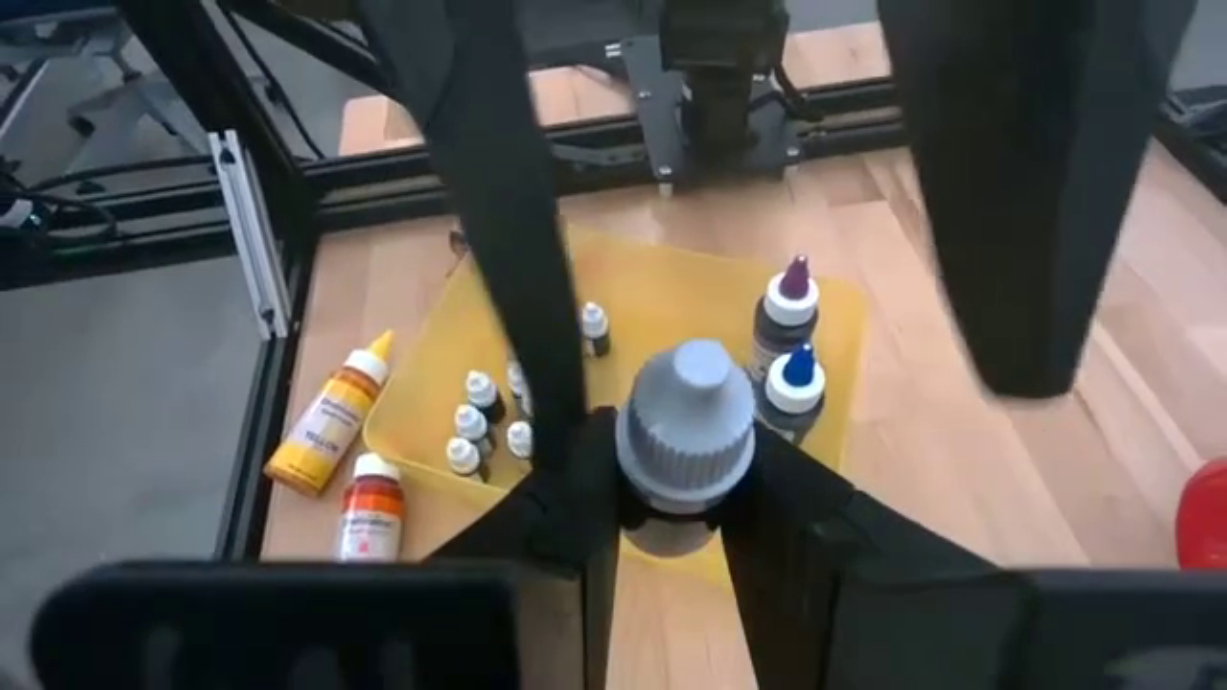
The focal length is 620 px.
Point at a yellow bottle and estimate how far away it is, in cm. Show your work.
Position in the image: (317, 441)
Opposite edges: (288, 485), (392, 340)
Span in the image = √((392 - 288)² + (485 - 340)²) = 178 px
Real span ≈ 11.6 cm
Depth = focal length × real span / span in the image = 620 × 11.6 / 178 = 40.4 cm
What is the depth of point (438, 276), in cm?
49.5
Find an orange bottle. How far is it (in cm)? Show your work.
Position in the image: (372, 518)
Opposite edges: (343, 505), (404, 511)
Span in the image = √((404 - 343)² + (511 - 505)²) = 61 px
Real span ≈ 3.4 cm
Depth = focal length × real span / span in the image = 620 × 3.4 / 61 = 34.6 cm
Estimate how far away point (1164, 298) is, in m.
0.427
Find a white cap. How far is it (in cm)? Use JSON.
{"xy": [463, 451], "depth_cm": 35.7}
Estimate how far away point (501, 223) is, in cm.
6.1
